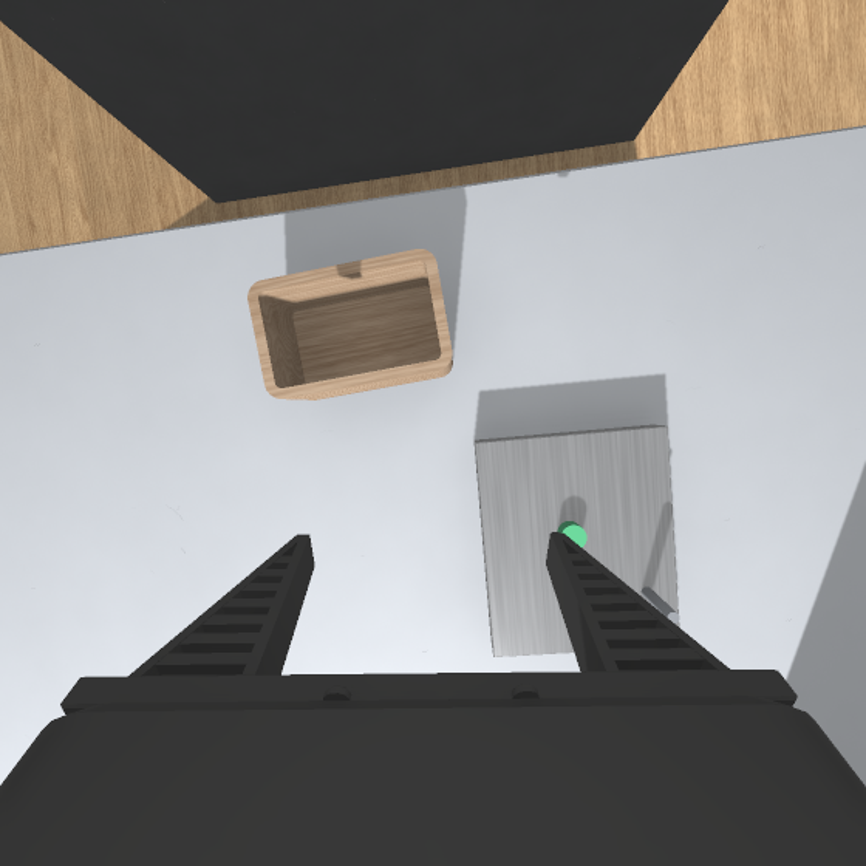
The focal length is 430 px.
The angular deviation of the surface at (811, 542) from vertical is 90 deg.
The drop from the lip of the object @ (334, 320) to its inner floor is 0.04 m.
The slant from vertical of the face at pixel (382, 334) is 90 deg.
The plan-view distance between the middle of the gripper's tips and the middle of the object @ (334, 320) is 0.08 m.
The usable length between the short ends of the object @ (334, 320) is 0.07 m.
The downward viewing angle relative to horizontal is 85 deg.
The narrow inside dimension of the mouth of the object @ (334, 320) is 0.04 m.
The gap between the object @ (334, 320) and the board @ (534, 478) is 0.03 m.
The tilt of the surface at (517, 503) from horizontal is 0 deg.
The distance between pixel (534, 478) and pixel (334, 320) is 0.12 m.
